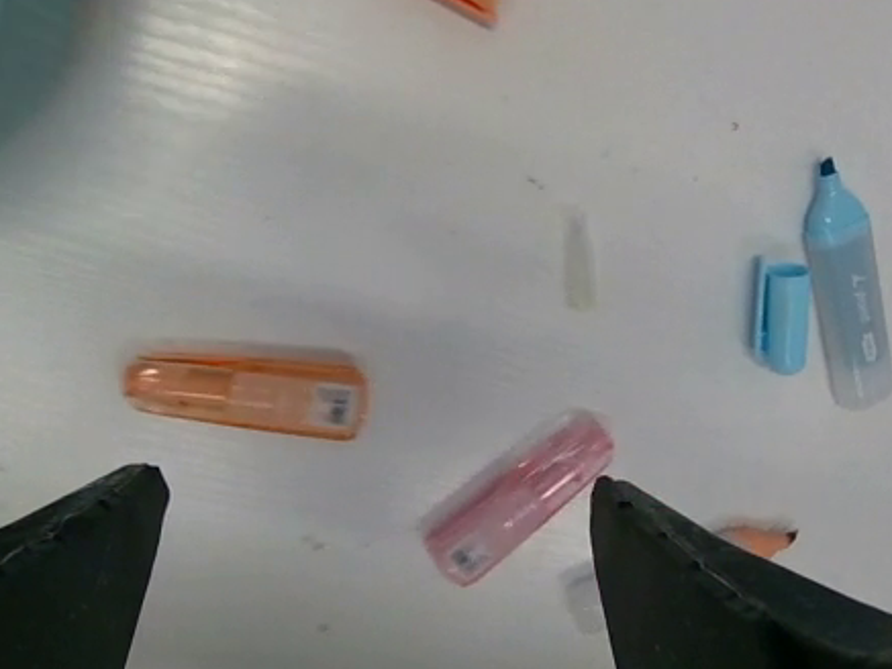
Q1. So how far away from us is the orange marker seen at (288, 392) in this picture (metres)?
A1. Roughly 0.283 m

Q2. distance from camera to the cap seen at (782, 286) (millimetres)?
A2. Roughly 299 mm

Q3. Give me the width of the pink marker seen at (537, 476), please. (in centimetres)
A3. Roughly 3.1 cm

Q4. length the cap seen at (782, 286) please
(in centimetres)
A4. Roughly 4.2 cm

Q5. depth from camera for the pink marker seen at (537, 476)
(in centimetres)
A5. Roughly 31.6 cm

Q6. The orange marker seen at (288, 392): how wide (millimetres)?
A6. Roughly 29 mm

